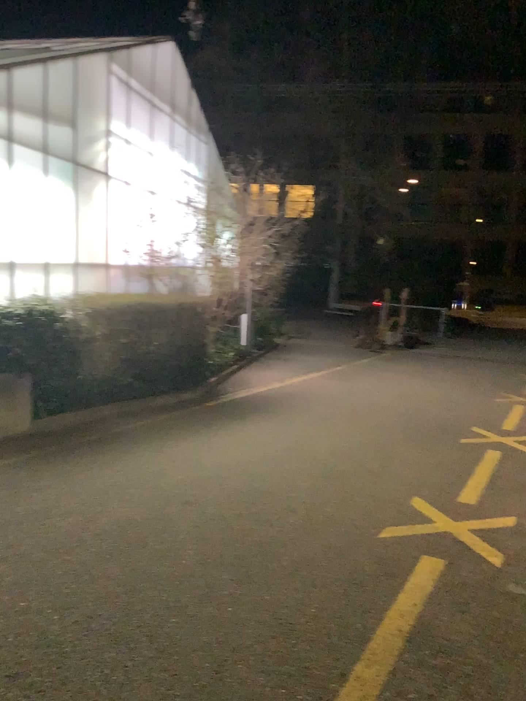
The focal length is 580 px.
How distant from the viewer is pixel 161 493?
185 inches

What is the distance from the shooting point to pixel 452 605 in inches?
126

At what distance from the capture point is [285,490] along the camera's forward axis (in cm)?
484

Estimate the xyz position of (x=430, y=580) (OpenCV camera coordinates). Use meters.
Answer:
(1.00, 1.41, 3.45)

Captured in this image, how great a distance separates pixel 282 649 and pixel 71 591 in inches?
47.9

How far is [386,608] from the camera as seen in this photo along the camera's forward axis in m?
3.14

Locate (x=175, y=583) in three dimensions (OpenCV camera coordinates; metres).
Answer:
(-0.50, 1.38, 3.33)

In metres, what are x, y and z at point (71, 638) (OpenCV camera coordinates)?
(-0.91, 1.41, 2.78)

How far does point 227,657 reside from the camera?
269cm

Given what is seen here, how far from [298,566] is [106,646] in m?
1.27

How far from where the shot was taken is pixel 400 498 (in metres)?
4.66

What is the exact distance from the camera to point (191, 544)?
151 inches

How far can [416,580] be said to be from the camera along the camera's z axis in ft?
11.3

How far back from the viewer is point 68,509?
14.0 feet
